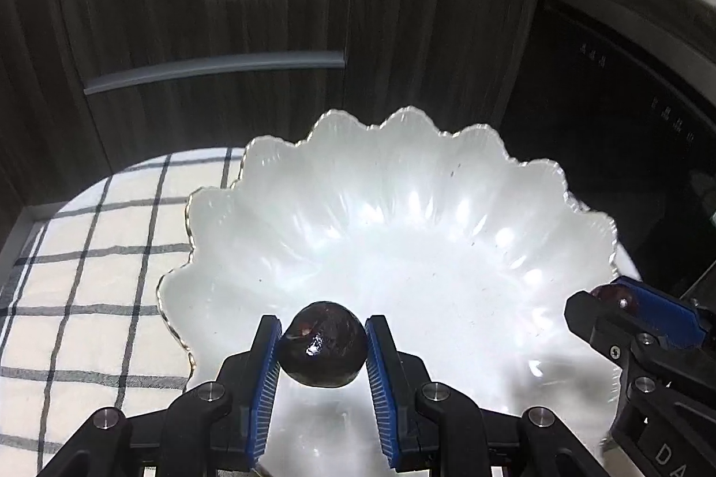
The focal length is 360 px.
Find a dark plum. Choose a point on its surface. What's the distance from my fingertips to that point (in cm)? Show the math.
Where the fingertips would meet: at (322, 329), depth: about 13.1 cm
Dark plum: at (321, 349), depth: about 10.5 cm
Ahead = object depth - fingertip depth = 10.5 - 13.1 = -2.6 cm
Right of the fingertips: about 0.0 cm
Down from the fingertips: about 0.0 cm
Straight-line distance = sqrt(ahead^2 + right^2 + down^2) = sqrt((-2.6)^2 + 0.0^2 + 0.0^2) = 2.6 cm
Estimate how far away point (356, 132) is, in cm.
26.2
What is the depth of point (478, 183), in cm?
26.8
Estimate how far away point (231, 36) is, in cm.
60.6
